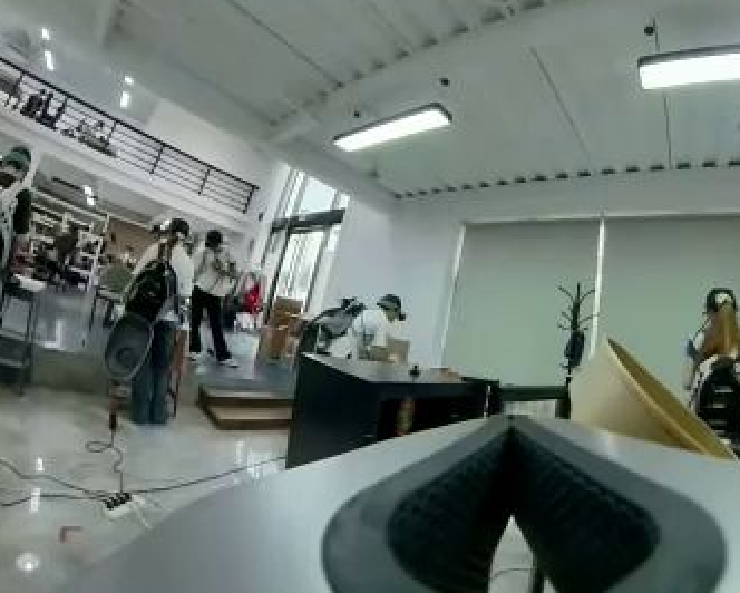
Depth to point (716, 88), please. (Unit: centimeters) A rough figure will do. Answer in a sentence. From where the picture was taken, point (716, 88) is about 100 centimeters away.
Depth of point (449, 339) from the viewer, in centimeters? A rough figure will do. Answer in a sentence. The estimated depth of point (449, 339) from the camera is 378 centimeters.
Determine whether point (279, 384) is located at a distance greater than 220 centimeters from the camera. Yes.
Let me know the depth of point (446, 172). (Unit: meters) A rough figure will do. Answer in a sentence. Point (446, 172) sits 3.34 meters from the camera.
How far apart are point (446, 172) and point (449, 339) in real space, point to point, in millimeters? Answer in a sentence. A string stretched from point (446, 172) to point (449, 339) would measure 1874 millimeters.
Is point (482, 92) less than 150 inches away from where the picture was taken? Yes.
